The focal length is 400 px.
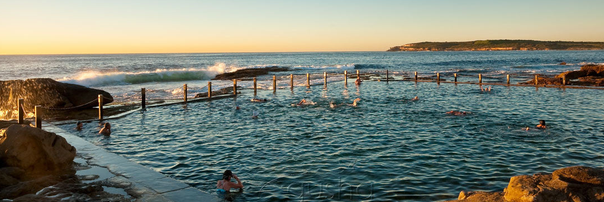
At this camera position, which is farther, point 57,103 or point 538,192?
point 57,103

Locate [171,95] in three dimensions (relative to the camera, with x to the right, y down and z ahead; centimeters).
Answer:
(-1038, -46, 3212)

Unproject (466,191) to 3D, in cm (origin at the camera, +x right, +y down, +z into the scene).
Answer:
(361, 198, 854)

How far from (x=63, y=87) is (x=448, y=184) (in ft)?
73.9

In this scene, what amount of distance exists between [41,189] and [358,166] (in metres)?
7.44

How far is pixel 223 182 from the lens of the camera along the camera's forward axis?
9.15 metres

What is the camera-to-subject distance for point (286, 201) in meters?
8.45

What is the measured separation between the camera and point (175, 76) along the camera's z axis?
54.7 metres

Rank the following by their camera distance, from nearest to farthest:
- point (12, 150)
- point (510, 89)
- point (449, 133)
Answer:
point (12, 150)
point (449, 133)
point (510, 89)

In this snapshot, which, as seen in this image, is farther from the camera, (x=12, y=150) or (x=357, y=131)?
(x=357, y=131)

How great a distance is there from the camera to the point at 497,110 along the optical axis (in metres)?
20.0

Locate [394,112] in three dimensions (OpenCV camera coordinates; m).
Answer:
(4.83, 0.58, 20.42)

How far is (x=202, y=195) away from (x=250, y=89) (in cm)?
2711

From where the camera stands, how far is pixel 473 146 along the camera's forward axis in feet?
41.6

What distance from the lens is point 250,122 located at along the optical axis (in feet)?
60.4

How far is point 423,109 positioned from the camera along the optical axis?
68.5 feet

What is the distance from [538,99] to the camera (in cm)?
2376

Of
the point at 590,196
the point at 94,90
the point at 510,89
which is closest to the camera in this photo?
the point at 590,196

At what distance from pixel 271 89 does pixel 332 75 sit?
65.9 ft

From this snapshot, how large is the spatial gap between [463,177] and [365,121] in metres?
8.55

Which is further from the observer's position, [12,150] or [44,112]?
[44,112]

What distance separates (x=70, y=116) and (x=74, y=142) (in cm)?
814

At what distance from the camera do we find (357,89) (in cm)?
3444
